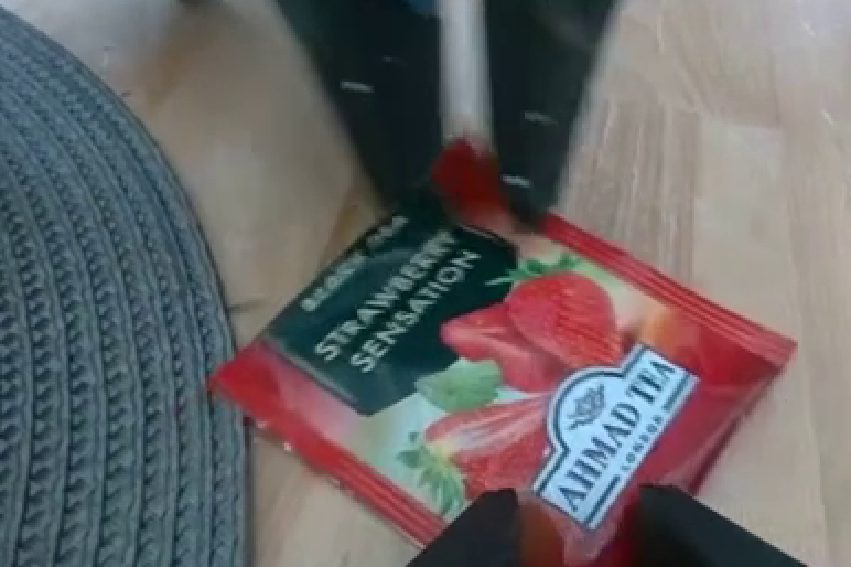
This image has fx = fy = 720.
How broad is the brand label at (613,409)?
1.9 centimetres
